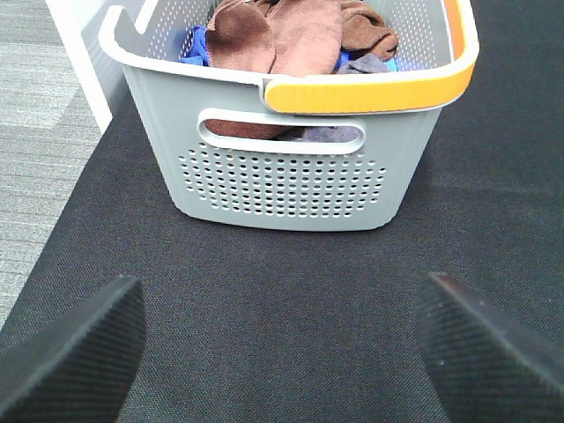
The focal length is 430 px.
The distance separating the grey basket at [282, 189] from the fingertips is 9.9 in.
